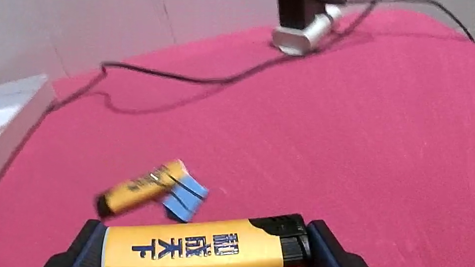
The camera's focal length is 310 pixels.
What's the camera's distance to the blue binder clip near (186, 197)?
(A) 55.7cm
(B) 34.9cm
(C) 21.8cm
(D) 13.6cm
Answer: (C) 21.8cm
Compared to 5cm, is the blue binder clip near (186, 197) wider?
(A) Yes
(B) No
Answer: (B) No
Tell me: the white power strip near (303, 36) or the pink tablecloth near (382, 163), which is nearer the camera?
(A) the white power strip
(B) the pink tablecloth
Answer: (B) the pink tablecloth
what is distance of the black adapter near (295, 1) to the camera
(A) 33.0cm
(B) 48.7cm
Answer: (A) 33.0cm
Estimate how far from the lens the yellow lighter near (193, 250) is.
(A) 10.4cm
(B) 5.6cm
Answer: (A) 10.4cm
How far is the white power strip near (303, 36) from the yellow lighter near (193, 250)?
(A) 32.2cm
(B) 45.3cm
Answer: (A) 32.2cm
